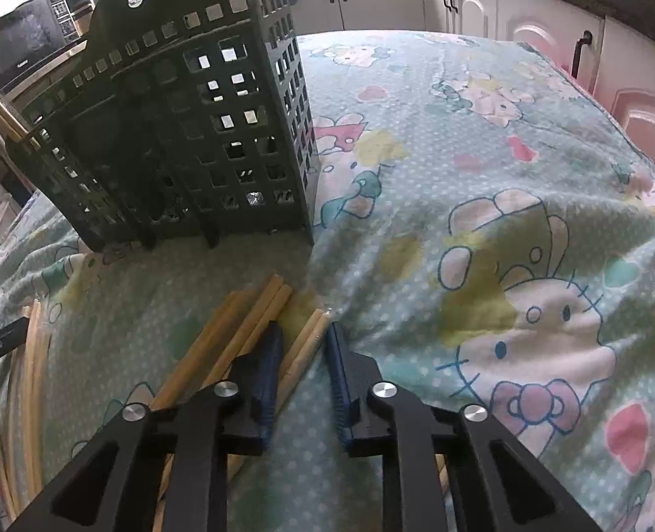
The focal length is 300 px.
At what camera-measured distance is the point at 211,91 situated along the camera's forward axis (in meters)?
0.092

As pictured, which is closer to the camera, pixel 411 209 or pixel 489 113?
pixel 411 209

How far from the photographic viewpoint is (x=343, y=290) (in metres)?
0.131

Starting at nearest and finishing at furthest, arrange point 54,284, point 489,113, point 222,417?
point 222,417, point 54,284, point 489,113

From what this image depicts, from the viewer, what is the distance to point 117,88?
8.2 centimetres

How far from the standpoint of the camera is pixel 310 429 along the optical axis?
10.0 centimetres

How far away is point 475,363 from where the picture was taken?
10.3 cm

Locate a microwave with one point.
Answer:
(17, 43)

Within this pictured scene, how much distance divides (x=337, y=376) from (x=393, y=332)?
0.108 ft

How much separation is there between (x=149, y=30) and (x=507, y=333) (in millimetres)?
242

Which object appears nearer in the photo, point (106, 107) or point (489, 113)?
point (106, 107)

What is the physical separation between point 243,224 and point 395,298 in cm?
8.8

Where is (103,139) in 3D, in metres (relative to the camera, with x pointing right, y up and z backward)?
(-0.103, 0.059, -0.102)

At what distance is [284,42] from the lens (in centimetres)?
10.1

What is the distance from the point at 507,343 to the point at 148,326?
169mm

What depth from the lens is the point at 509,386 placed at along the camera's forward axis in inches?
3.72

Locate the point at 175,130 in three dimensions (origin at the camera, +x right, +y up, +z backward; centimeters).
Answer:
(-6.2, 5.6, -10.4)

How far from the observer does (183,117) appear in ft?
0.323
